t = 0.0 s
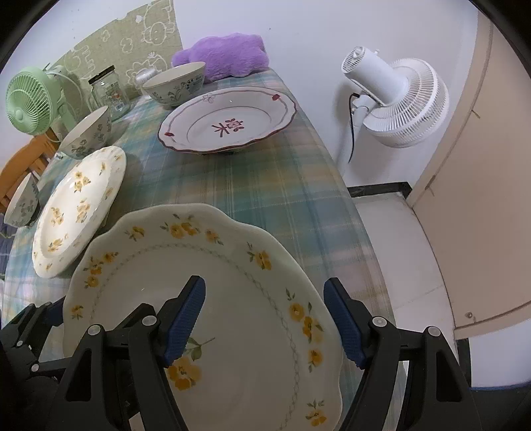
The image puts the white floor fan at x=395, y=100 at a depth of 34.8 centimeters.
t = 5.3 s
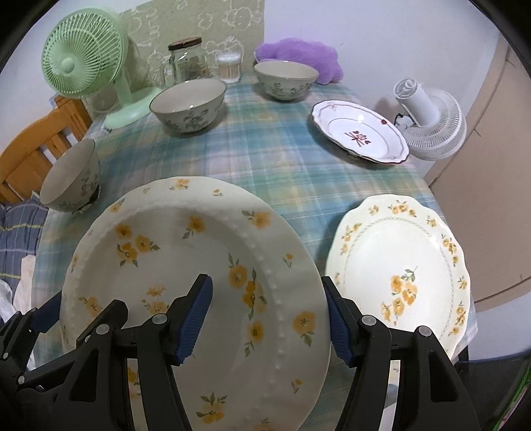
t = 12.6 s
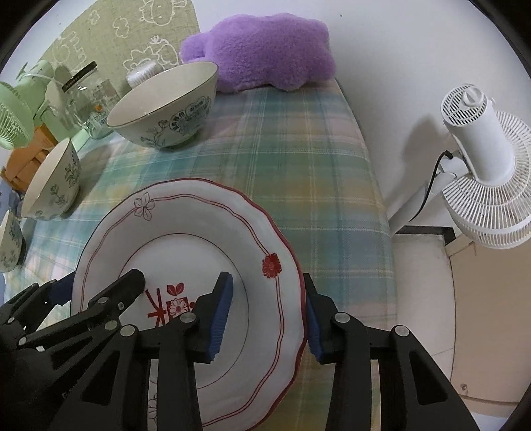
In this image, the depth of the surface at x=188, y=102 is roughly 13.8 centimeters.
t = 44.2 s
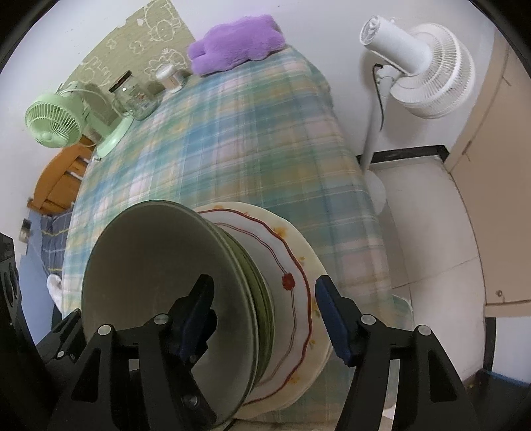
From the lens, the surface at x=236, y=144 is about 27.5 centimeters away.
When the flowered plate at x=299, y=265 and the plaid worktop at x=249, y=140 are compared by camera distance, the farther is the plaid worktop.
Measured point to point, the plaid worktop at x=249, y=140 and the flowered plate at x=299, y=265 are 20.2 centimeters apart.
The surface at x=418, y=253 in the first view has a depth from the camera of 87.7 centimeters.
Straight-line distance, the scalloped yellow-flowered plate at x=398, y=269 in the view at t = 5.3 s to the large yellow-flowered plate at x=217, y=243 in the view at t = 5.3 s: 20.5 centimeters.
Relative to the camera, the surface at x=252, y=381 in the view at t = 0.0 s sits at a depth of 10.0 centimeters.
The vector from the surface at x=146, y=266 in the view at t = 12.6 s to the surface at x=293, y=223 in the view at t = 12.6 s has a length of 11.6 centimeters.
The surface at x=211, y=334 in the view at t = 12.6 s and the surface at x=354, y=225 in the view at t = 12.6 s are 12.1 centimeters apart.
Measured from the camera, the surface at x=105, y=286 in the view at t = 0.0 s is 12.4 centimeters away.
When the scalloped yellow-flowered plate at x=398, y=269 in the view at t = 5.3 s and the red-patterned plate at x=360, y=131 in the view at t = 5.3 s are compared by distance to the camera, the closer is the scalloped yellow-flowered plate.
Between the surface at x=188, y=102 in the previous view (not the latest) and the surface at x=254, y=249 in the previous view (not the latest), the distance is 13.1 centimeters.
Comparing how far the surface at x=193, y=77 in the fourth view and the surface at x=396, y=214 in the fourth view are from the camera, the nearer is the surface at x=193, y=77 in the fourth view.
